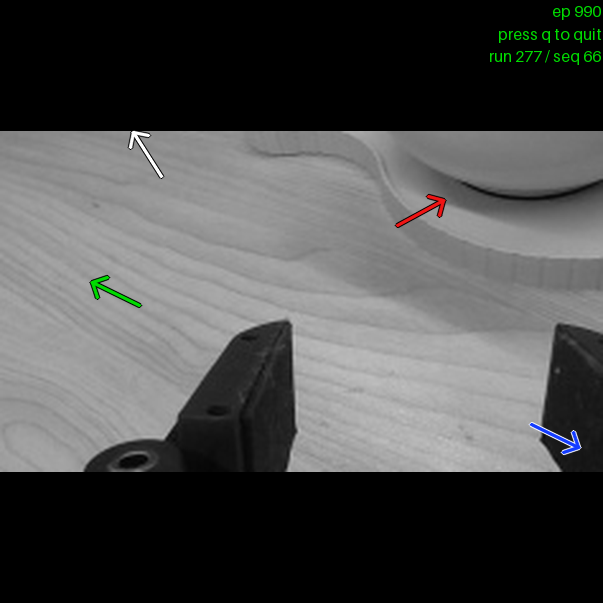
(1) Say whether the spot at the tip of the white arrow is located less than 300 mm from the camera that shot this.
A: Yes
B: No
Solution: B
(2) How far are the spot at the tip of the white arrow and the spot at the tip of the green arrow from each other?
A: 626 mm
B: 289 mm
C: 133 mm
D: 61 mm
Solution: C
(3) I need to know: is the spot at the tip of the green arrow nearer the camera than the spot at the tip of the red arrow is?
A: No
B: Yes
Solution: A
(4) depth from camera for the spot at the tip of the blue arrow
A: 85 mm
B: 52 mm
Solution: A
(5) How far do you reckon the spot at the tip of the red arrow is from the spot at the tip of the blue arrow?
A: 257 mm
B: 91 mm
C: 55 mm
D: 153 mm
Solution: D
